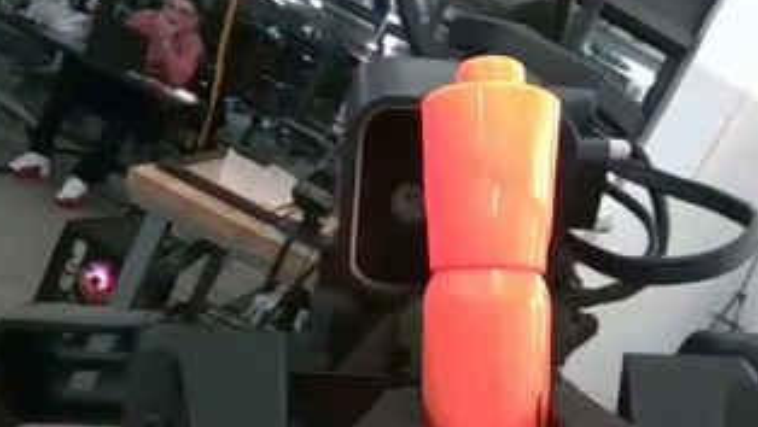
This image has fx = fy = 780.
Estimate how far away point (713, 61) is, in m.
4.21
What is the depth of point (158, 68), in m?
3.97
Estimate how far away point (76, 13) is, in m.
3.90
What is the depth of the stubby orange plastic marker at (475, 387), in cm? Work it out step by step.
Real size ≈ 1.5 cm
Opposite edges: (423, 387), (549, 389)
Size in pixels = √((549 - 423)² + (389 - 387)²) = 126 px
Distance from the camera = focal length · real size / size in pixels = 780 · 1.5 / 126 = 9.3 cm
